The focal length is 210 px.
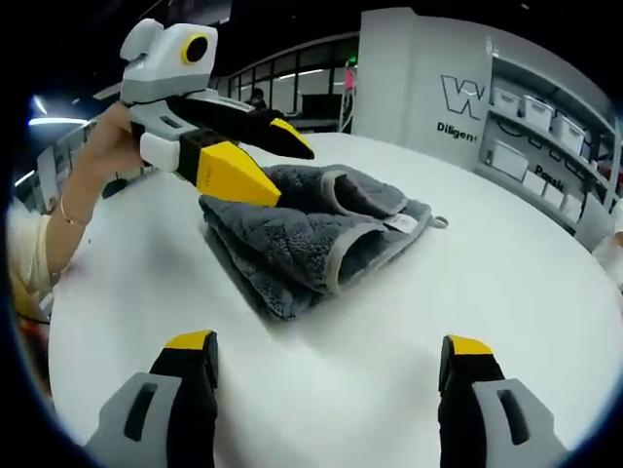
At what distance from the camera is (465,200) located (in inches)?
14.52

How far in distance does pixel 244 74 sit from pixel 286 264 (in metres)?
6.41

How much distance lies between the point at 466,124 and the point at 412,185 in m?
2.25

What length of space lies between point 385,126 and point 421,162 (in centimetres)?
203.7

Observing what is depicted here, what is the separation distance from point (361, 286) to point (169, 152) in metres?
0.17

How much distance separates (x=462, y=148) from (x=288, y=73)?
3.83 m

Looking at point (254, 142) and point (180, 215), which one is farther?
point (180, 215)

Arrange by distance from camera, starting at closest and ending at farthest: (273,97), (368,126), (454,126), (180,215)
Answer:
(180,215), (454,126), (368,126), (273,97)

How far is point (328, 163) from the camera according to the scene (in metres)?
0.47

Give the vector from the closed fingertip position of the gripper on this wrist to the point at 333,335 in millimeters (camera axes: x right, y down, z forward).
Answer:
(-4, 8, 4)

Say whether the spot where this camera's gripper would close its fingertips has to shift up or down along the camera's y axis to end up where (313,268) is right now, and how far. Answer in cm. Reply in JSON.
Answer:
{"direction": "up", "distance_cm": 4.3}

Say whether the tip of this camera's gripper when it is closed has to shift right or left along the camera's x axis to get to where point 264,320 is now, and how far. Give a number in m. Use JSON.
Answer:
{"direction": "left", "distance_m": 0.053}

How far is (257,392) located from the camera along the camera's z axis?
0.09 meters

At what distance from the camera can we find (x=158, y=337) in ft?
0.35

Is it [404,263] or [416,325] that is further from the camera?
[404,263]

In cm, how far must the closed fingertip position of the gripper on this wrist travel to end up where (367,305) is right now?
3.6

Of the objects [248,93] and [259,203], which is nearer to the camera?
[259,203]

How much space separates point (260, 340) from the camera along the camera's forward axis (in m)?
0.12

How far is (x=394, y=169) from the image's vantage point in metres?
0.48

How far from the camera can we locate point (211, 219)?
0.590 ft

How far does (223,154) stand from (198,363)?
3.87 inches

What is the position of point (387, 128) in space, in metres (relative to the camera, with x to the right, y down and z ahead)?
(0.817, -1.441, 2.202)

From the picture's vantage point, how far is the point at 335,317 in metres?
0.14

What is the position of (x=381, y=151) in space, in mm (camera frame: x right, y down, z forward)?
(211, -331, 671)

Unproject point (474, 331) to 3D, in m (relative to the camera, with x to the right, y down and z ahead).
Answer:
(0.128, 0.075, 0.127)

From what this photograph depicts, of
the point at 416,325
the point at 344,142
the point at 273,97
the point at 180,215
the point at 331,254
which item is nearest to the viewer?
the point at 331,254

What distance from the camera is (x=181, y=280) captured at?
0.16m
